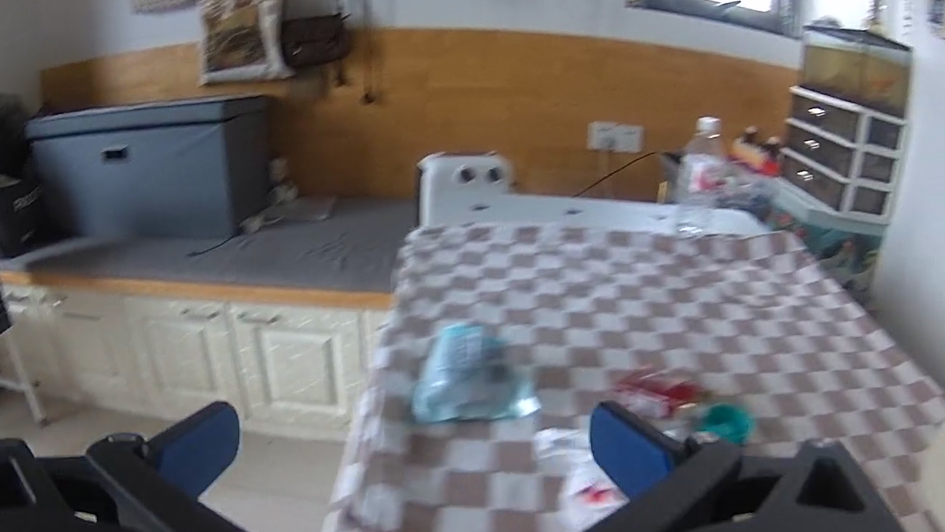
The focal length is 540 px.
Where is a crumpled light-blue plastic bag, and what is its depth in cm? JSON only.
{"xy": [470, 376], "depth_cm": 49.7}
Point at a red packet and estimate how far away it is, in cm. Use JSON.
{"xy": [656, 392], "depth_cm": 47.2}
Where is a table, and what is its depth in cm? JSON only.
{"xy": [663, 292], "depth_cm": 72.1}
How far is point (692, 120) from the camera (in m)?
1.579
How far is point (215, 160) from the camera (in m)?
1.390
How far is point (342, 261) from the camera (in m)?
1.349
